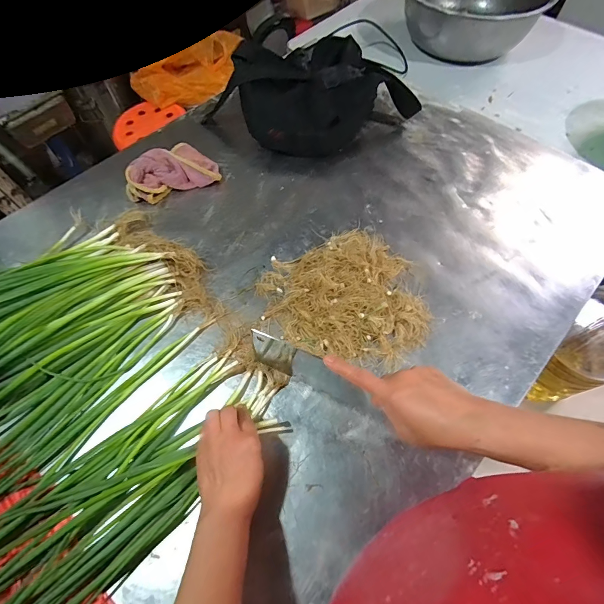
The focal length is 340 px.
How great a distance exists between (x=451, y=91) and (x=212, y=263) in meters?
0.635

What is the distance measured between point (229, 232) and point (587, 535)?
0.512m

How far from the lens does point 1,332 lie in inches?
15.98

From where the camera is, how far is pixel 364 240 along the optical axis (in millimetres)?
511

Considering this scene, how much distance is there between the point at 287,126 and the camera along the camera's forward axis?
0.586 metres

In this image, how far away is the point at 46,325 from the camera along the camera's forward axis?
430 millimetres

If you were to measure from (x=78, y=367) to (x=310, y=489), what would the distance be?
328 mm

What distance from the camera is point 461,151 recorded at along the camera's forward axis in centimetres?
61.2

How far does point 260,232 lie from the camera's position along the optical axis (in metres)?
0.549

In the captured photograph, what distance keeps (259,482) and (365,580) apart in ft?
0.449

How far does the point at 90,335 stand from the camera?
17.89 inches

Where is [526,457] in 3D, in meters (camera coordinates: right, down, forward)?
(0.175, 0.121, 0.268)

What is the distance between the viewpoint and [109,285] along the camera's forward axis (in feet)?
1.530

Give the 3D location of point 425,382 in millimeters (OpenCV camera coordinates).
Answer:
(113, 74, 316)

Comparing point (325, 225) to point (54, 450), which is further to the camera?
point (325, 225)

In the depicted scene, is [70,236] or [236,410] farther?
[70,236]

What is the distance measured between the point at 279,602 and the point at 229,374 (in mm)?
241

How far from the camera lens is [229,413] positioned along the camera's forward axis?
0.385 meters

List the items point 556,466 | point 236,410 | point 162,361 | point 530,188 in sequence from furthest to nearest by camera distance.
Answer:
point 530,188
point 162,361
point 236,410
point 556,466

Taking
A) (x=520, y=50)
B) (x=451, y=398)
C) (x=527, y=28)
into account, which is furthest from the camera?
(x=520, y=50)

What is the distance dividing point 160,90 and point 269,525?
1.140 m

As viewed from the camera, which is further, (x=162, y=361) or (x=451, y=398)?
(x=162, y=361)

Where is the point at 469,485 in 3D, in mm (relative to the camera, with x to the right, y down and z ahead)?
(128, 140, 262)
